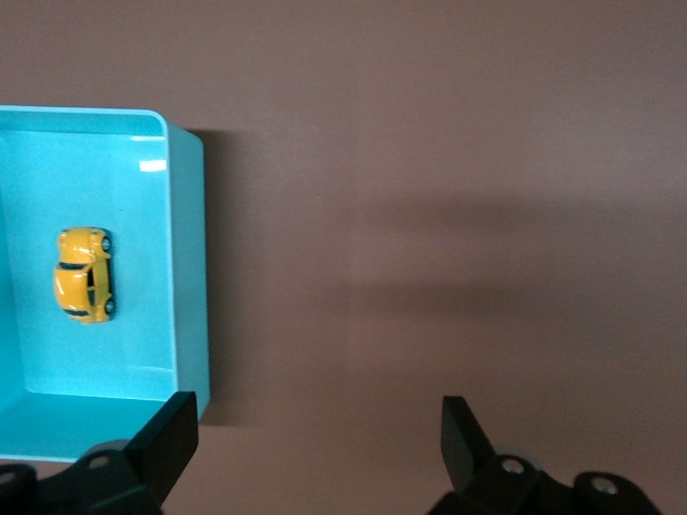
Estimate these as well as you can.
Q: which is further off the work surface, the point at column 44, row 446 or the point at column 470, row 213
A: The point at column 44, row 446.
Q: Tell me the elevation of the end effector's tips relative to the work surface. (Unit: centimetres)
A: About 28.4cm.
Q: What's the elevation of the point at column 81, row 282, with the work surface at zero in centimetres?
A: About 3.4cm.
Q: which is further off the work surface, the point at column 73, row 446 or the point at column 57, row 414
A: The point at column 73, row 446.
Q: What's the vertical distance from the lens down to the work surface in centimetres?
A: About 43.2cm.
